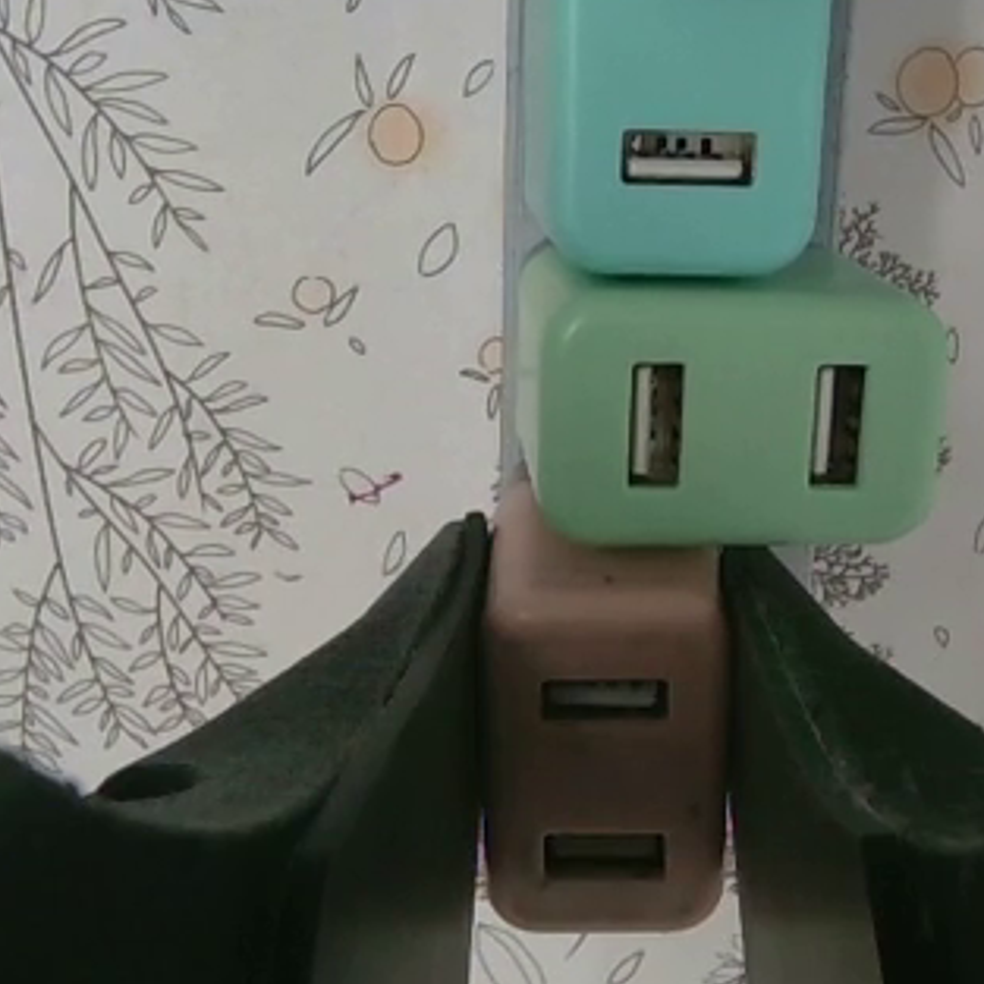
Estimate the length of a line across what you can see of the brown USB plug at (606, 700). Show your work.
Physical span ≈ 3.9 cm
Edges: (606, 551), (606, 932)
Apparent span = 932 - 551 = 381 px
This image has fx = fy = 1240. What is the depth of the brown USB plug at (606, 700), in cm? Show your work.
Distance from the camera = focal length · physical span / apparent span = 1240 · 3.9 / 381 = 12.7 cm
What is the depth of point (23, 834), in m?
0.036
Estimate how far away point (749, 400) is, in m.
0.119
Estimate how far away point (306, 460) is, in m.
0.190
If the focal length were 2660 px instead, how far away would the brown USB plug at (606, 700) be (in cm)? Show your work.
Distance from the camera = focal length · physical span / apparent span = 2660 · 3.9 / 381 = 27.2 cm
